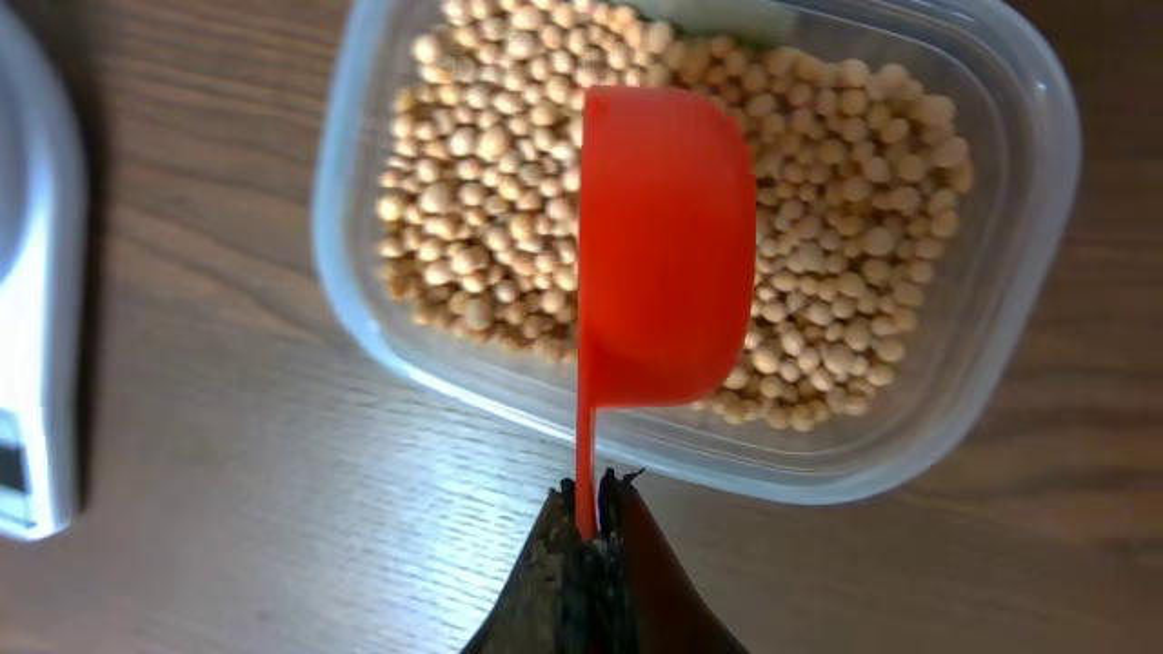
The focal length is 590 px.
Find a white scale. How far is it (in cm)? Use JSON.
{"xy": [42, 169], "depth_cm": 20.8}
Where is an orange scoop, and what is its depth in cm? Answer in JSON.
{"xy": [667, 182], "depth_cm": 9.6}
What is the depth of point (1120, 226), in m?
0.181
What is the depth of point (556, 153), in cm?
15.1
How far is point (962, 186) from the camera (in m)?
0.137
